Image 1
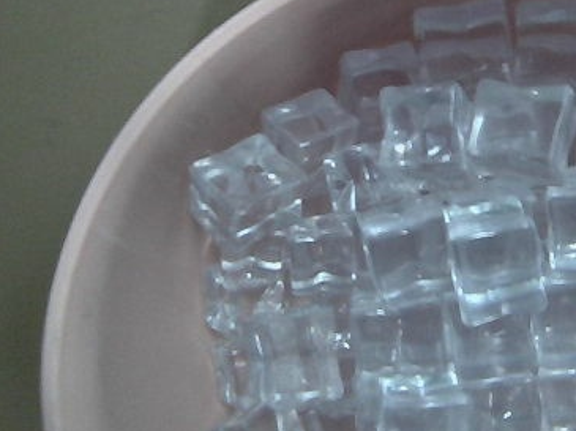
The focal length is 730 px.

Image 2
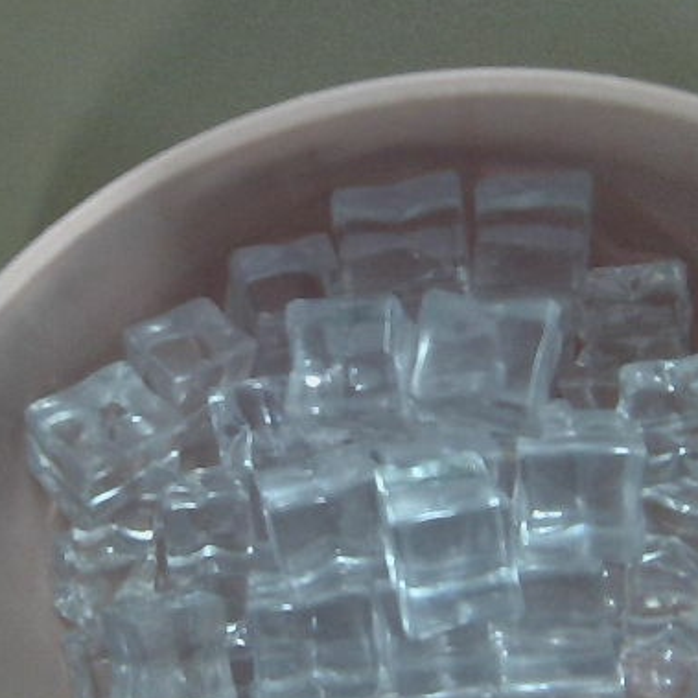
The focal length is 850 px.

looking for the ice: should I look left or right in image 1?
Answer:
right
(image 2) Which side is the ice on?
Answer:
left
